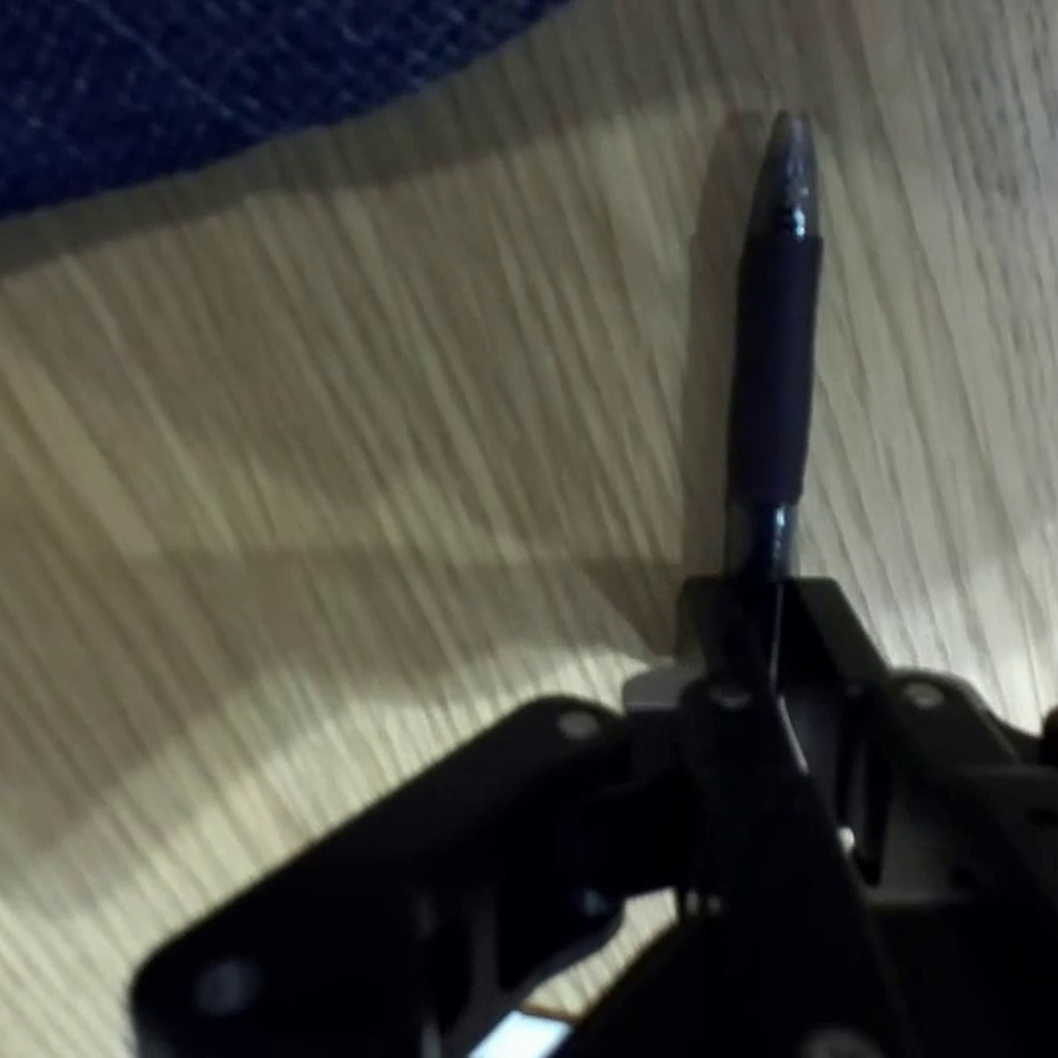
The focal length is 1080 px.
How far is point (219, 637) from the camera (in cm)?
16.6
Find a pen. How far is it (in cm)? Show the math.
Pixel: (779, 266)
Edges: (758, 586), (790, 114)
Size in the image = sqrt((790 - 758)**2 + (586 - 114)**2) = 473 px
Physical size ~ 6.7 cm
Depth = focal length * physical size / size in the image = 1080 * 6.7 / 473 = 15.3 cm
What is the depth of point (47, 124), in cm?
12.7
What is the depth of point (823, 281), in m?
0.16
